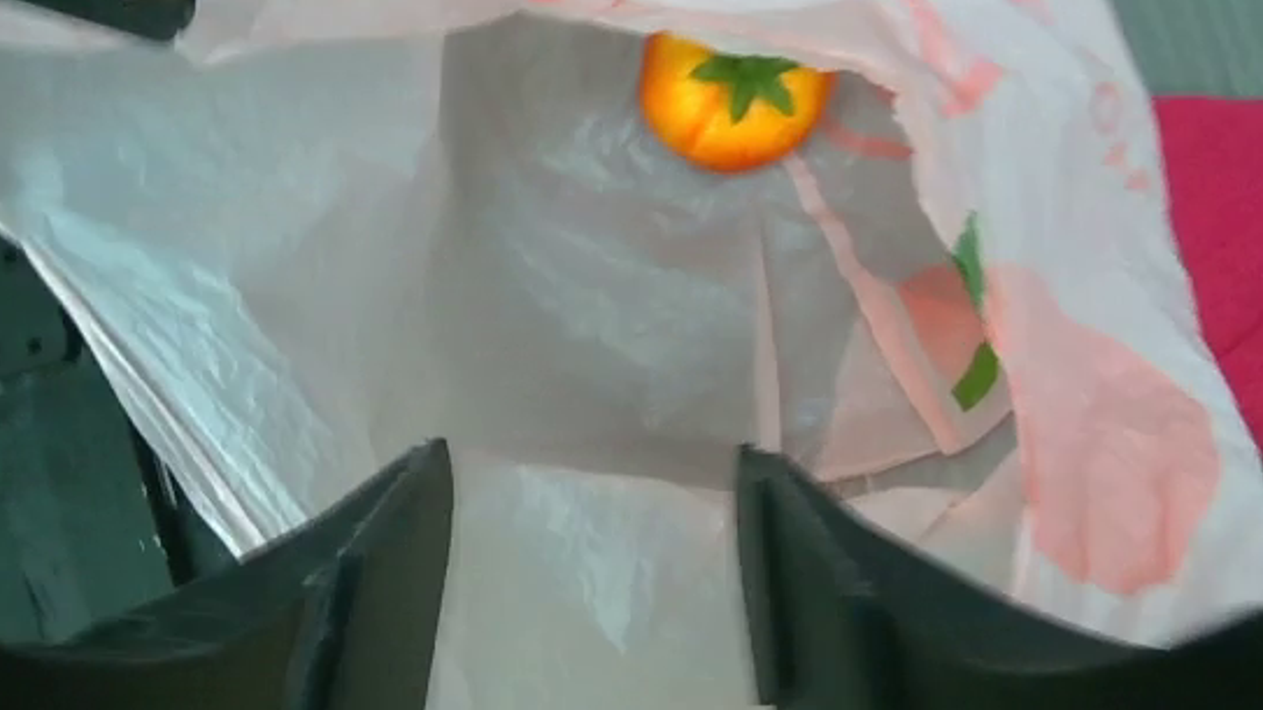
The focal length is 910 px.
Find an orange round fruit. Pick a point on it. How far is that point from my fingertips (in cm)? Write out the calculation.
Where the fingertips would meet: at (598, 470), depth: about 14.9 cm
Orange round fruit: at (733, 115), depth: about 34.4 cm
Ahead = object depth - fingertip depth = 34.4 - 14.9 = 19.5 cm
Right of the fingertips: about 4.8 cm
Down from the fingertips: about -11.0 cm
Total distance = sqrt(ahead^2 + right^2 + down^2) = sqrt(19.5^2 + 4.8^2 + (-11.0)^2) = 22.9 cm
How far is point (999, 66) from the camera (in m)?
0.218
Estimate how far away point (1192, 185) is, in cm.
37.7
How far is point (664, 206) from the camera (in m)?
0.390
